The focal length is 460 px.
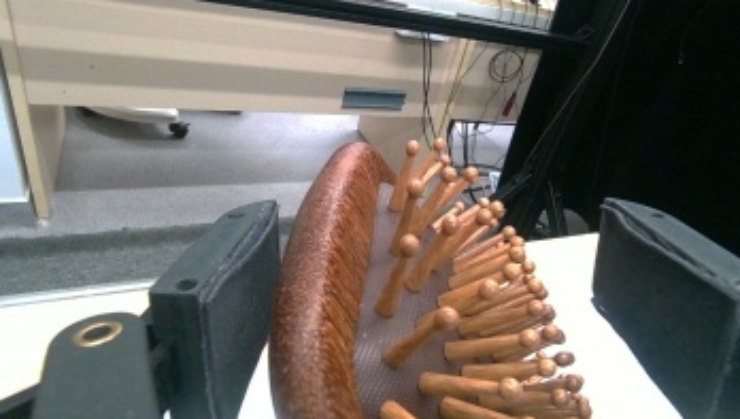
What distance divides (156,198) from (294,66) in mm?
568

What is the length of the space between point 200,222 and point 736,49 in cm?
147.6

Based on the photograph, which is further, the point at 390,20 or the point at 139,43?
the point at 139,43

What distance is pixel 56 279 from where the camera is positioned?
42.27 inches

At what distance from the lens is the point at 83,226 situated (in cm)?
122.9

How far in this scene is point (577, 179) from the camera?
1.413m

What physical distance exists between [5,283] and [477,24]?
1201mm

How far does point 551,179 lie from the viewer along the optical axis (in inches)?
54.88

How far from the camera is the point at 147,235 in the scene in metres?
1.251

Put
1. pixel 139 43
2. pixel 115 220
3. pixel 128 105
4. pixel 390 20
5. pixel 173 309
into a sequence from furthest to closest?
pixel 115 220 > pixel 128 105 > pixel 139 43 > pixel 390 20 > pixel 173 309

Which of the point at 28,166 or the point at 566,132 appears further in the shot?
the point at 566,132

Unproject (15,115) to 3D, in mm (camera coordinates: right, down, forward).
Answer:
(-801, -213, 1064)

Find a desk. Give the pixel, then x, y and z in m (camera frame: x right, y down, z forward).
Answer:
(215, 43), at (-0.385, -0.416, 1.157)

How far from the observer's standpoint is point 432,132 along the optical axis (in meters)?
1.583

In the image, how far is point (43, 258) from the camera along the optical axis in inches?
43.95

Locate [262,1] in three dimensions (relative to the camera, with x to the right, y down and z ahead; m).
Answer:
(-0.195, -0.380, 0.837)

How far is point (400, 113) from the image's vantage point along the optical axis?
149.5 centimetres

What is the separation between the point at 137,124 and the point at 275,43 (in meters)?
0.796
